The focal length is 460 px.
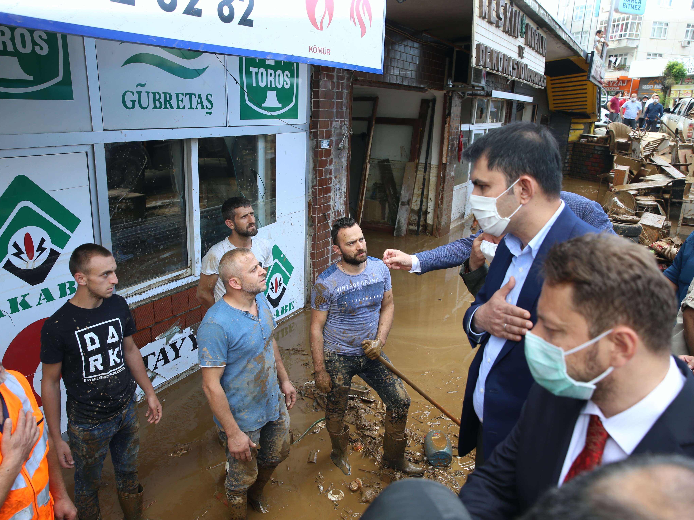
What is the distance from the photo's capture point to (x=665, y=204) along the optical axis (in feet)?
38.4

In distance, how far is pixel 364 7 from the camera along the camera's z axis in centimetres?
373

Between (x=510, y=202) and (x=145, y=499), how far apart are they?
3020 mm

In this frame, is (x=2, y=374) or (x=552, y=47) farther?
(x=552, y=47)

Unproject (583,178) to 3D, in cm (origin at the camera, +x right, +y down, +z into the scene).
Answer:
(914, -316, 1800)

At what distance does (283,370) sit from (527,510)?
6.87ft

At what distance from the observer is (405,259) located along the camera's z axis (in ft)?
9.68

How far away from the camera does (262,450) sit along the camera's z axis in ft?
9.84

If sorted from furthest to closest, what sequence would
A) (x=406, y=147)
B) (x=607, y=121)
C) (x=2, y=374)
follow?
(x=607, y=121)
(x=406, y=147)
(x=2, y=374)

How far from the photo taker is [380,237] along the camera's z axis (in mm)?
9422

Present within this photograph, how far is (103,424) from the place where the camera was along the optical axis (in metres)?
2.58

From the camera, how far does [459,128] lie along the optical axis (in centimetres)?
957

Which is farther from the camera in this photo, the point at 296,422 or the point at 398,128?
the point at 398,128

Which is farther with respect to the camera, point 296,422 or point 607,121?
point 607,121

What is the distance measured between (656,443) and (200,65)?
4.14 metres

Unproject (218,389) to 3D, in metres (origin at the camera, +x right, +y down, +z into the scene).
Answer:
(-0.72, 0.73, 2.55)

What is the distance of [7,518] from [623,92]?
174 ft

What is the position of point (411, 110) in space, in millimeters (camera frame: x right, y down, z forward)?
(1290, -3013, 9259)

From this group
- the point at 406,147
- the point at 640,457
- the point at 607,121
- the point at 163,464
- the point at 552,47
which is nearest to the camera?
the point at 640,457

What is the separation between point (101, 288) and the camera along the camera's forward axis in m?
2.55

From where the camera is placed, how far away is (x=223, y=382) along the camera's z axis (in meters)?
2.72

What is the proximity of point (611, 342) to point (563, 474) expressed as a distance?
0.41 metres

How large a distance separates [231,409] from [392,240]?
6838 mm
